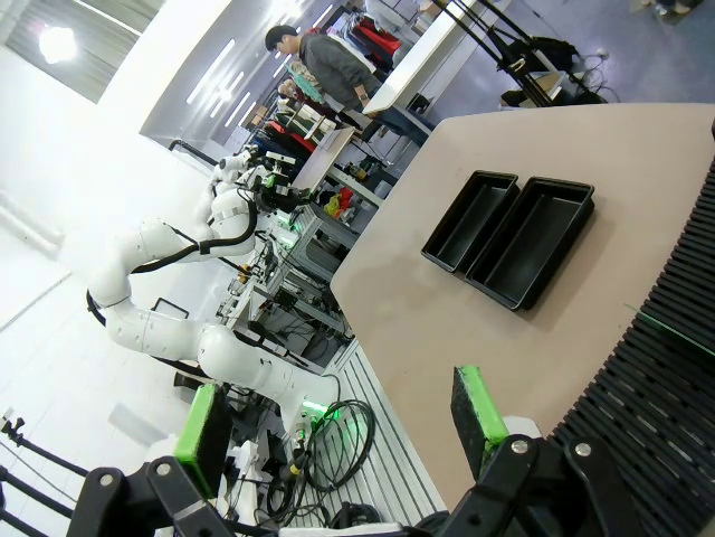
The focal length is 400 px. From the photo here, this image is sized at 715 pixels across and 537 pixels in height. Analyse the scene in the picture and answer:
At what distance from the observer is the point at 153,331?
2.963ft

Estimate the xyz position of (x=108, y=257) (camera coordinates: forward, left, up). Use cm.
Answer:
(85.0, 60.4, 5.0)

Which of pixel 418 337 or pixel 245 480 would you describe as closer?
pixel 418 337

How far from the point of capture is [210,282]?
2704 millimetres

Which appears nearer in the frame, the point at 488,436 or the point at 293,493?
the point at 488,436

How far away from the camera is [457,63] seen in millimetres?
4078

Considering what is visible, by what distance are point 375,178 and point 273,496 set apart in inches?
107.69

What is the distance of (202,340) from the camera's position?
0.924m

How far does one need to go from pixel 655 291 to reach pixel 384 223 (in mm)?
798

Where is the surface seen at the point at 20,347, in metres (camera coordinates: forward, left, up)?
(2.510, 2.833, -0.576)

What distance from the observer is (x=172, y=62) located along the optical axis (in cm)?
338.4

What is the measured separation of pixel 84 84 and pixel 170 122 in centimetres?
128.3

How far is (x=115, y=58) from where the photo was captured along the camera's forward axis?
3.211 m

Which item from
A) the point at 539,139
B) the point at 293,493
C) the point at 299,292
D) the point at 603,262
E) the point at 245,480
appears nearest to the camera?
the point at 603,262

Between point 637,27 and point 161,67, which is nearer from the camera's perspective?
point 637,27

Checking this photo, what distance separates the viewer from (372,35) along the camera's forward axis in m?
4.976

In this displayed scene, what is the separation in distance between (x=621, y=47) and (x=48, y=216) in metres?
5.115

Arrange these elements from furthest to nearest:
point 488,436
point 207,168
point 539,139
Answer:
point 207,168 → point 539,139 → point 488,436

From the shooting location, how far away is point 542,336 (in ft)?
1.444

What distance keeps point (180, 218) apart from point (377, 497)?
3.880m

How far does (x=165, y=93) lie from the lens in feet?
11.802

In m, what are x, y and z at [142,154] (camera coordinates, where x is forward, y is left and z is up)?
(3.600, 2.209, 1.257)

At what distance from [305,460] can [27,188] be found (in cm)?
432.7
